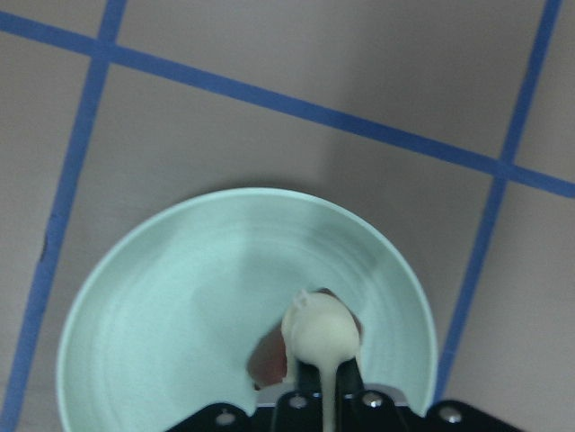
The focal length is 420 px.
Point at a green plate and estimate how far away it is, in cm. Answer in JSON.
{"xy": [168, 319], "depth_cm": 23.2}
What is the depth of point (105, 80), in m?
0.223
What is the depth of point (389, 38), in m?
0.240
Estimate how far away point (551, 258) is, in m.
0.264
